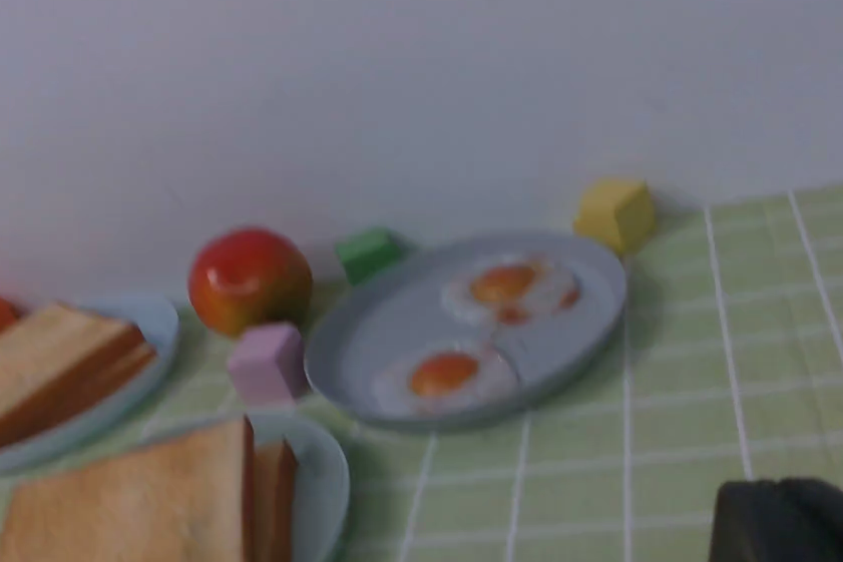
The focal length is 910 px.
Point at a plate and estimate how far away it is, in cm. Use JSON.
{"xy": [400, 320], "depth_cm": 55.9}
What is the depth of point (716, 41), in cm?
51.0
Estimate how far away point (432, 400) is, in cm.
47.2
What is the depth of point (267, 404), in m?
0.531
